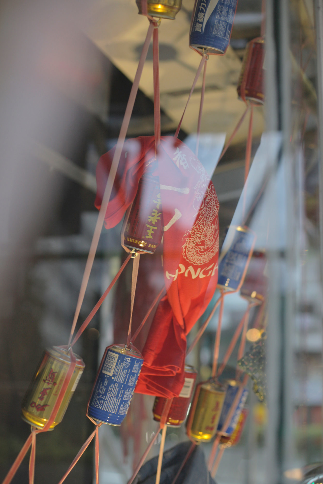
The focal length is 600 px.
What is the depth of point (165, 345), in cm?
99.4
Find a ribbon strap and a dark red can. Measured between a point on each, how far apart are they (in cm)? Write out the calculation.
Ribbon strap: at (112, 178), depth ≈ 89.7 cm
Dark red can: at (144, 217), depth ≈ 89.3 cm
Difference across the image ≈ 7.7 cm
Depth difference = 89.7 − 89.3 = 0.4 cm
Total distance = √(difference across the image² + depth difference²) = √(7.7² + 0.4²) = 7.7 cm
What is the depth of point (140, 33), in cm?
110.5
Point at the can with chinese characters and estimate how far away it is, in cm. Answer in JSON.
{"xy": [50, 386], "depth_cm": 85.0}
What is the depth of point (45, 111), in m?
1.02
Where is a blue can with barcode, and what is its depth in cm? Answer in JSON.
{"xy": [114, 384], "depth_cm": 88.2}
